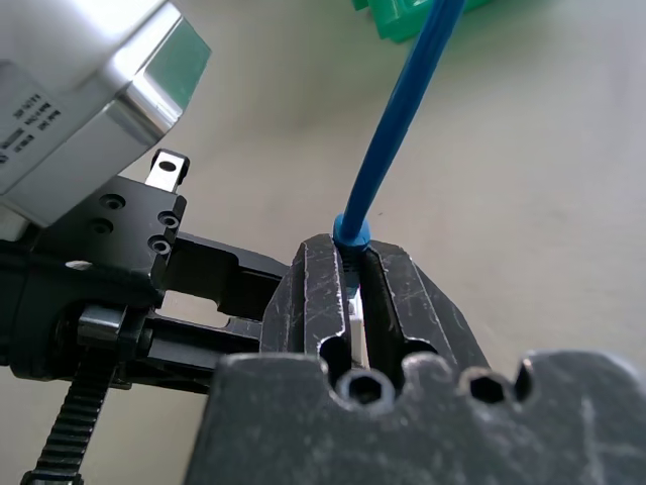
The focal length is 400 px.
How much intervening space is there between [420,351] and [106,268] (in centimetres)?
7.3

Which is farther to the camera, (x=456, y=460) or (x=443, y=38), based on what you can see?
(x=443, y=38)

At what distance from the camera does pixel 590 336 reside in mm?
117

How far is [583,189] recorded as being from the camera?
13.6 centimetres

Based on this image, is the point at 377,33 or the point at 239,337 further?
the point at 377,33

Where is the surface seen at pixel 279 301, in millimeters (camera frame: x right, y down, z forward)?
(-7, 11, 74)

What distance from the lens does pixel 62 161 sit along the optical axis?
69 mm

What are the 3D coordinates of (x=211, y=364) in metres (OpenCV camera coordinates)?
(-0.029, 0.034, 0.111)

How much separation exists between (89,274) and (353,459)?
7.6cm

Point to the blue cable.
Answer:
(399, 131)

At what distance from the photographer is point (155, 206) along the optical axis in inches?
4.34

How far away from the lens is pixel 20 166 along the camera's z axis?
0.07 meters

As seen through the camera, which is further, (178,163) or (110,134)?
(178,163)

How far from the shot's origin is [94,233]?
0.09 m

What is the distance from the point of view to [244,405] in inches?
1.91

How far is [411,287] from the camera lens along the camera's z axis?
0.08 metres

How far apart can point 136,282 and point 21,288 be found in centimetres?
2.3
